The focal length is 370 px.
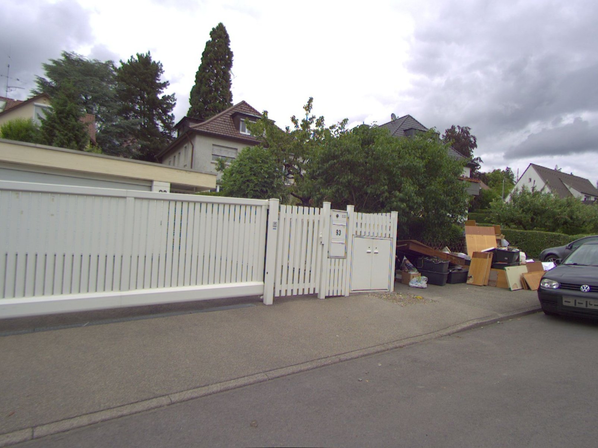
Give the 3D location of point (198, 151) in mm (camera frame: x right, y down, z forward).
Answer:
(-7434, -5195, 27019)

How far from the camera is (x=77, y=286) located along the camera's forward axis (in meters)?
4.65

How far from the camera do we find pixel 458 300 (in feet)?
24.4

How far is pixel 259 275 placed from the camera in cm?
635

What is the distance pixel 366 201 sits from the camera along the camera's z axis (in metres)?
9.61

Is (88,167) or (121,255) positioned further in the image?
(88,167)

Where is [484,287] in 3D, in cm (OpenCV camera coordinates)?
(448, 148, 901)

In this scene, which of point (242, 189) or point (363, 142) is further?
point (242, 189)

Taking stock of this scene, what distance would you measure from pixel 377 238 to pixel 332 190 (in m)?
1.63

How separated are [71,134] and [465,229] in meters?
16.8

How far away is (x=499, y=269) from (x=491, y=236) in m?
2.10

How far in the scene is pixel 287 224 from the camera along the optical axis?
6380 millimetres

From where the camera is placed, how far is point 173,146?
3217cm

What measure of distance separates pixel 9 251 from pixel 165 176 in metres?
7.21

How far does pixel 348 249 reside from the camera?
23.7 feet

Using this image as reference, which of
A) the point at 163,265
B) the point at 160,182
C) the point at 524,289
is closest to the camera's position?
the point at 163,265

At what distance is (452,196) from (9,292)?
9809mm

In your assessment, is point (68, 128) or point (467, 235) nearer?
point (467, 235)

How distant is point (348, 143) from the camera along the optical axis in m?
9.11

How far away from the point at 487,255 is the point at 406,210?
8.78 feet

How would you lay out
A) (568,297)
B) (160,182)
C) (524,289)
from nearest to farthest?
1. (568,297)
2. (524,289)
3. (160,182)

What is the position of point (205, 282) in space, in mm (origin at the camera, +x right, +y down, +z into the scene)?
(-1463, 874, 5694)

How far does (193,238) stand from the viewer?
5553 millimetres
